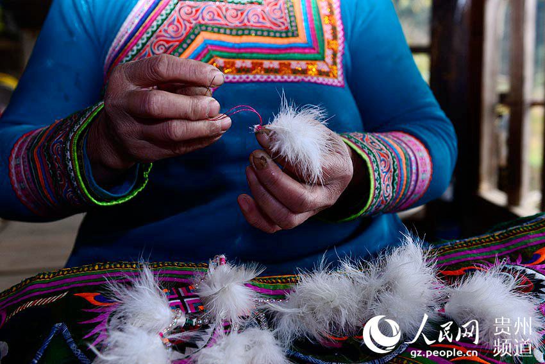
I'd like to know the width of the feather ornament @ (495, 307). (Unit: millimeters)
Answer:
85
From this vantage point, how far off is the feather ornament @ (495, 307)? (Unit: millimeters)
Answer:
565
